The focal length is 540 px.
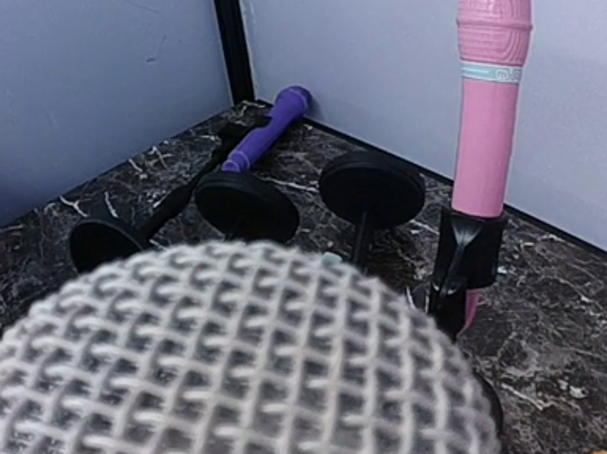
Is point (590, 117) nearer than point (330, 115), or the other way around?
point (590, 117)

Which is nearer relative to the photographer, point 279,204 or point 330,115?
point 279,204

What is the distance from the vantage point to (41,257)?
1.983 ft

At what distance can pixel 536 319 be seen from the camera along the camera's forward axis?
0.480 meters

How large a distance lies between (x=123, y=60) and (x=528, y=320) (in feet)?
2.118

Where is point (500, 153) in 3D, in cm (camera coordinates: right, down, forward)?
(11.6, -4.1, 30.1)

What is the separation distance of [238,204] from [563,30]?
0.369m

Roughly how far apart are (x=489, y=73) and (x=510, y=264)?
30.6 centimetres

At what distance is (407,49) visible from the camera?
62.9cm

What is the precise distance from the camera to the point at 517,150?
1.913 ft

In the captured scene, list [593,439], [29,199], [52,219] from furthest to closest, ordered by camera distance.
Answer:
1. [29,199]
2. [52,219]
3. [593,439]

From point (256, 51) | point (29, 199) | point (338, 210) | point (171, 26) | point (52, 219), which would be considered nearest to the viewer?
point (338, 210)

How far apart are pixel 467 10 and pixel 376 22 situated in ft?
1.283

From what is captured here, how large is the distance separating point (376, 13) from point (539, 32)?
22.2 centimetres

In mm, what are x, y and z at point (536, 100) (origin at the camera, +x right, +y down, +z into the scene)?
(253, -129, 533)

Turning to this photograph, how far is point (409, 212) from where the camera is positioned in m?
0.558

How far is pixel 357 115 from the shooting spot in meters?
0.758

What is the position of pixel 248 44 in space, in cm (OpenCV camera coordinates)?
(-8.9, -30.4, 86.6)

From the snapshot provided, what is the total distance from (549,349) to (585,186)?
0.631 feet

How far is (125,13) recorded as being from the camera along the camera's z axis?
71.6 cm

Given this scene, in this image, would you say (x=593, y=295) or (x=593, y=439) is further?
(x=593, y=295)

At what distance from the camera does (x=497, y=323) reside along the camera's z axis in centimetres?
48.1

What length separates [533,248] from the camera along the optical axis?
0.551 metres
